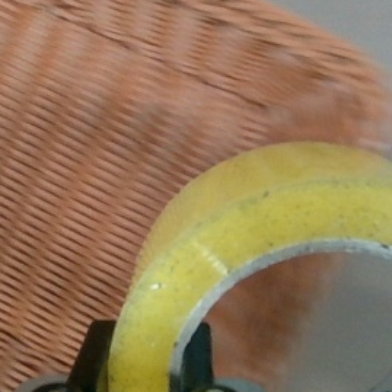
How far from the camera would you say point (319, 176) is?
=> 5.0 in.
At what distance from the camera does the roll at (296, 194) appear?
=> 4.9 in.
Which one is more in the foreground, point (220, 201) or point (28, 8)?
=> Point (220, 201).
